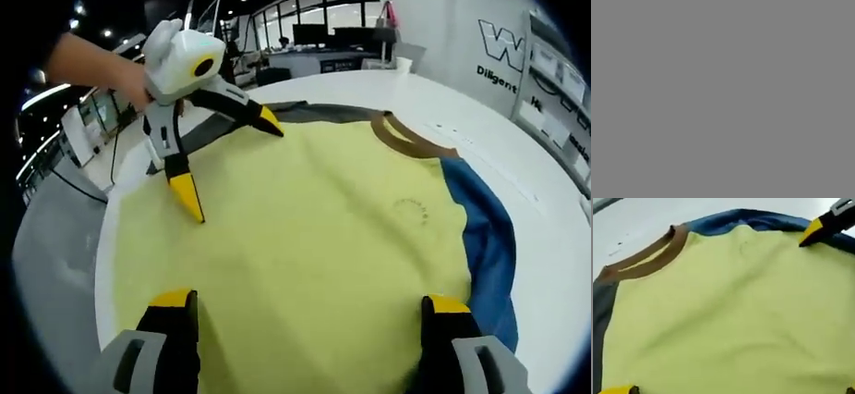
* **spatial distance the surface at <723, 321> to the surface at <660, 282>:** 0.085 m
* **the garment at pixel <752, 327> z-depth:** 0.141 m
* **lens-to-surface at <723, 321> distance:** 0.148 m
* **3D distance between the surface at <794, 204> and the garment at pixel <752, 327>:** 0.378 m
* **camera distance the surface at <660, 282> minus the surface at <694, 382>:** 0.072 m
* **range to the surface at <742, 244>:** 0.228 m
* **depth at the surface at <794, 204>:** 0.379 m
